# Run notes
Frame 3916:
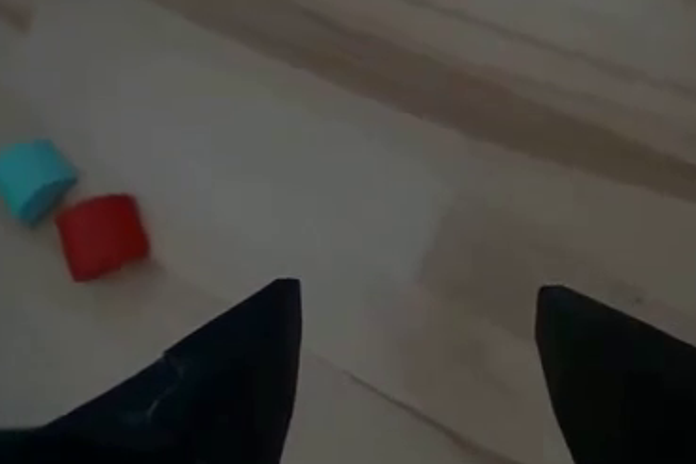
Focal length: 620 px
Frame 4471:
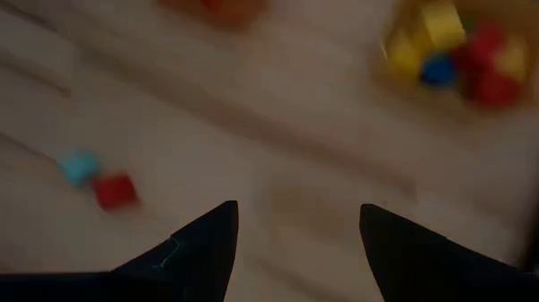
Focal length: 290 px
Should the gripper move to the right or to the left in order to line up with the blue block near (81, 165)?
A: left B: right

A

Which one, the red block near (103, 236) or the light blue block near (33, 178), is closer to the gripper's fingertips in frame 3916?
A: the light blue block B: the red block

B

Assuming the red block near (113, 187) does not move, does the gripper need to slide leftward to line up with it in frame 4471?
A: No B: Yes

B

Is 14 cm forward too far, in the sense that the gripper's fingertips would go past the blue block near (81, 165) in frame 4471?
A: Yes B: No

B

